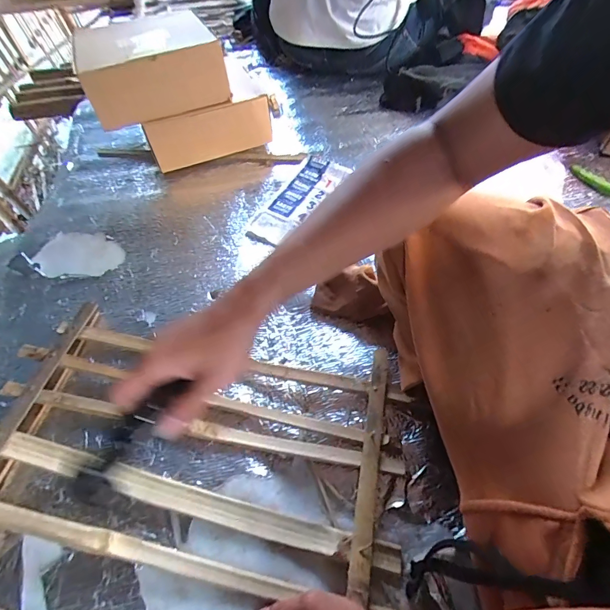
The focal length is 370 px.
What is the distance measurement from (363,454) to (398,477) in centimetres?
4.8

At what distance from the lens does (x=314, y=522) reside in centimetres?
40.1

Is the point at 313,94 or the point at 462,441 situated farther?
the point at 313,94

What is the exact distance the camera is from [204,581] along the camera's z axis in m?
0.356

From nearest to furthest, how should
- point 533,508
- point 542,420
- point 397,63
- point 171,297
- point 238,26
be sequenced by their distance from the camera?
1. point 533,508
2. point 542,420
3. point 171,297
4. point 397,63
5. point 238,26

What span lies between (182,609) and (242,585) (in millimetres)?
57

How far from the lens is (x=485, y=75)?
0.974 feet

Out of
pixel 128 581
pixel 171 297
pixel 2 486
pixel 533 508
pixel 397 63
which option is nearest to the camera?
pixel 533 508

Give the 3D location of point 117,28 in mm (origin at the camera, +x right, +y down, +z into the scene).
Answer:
(-345, -508, 672)

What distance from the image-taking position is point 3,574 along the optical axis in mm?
357

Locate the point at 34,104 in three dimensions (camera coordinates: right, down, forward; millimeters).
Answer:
(-759, -561, 1023)

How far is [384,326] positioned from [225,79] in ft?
1.753

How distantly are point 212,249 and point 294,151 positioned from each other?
13.33 inches

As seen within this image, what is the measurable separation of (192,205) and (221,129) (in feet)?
0.629

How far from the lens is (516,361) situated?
338 mm

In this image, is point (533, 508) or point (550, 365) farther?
point (550, 365)

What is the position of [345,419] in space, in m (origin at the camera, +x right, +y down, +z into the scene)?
(0.052, 0.148, 0.469)

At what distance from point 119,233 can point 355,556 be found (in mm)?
614

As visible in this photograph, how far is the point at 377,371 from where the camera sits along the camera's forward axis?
0.488 m

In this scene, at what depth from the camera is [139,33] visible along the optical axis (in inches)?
27.23

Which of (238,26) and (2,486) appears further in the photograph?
(238,26)

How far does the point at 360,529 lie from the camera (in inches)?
15.01

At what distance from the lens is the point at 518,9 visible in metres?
0.857
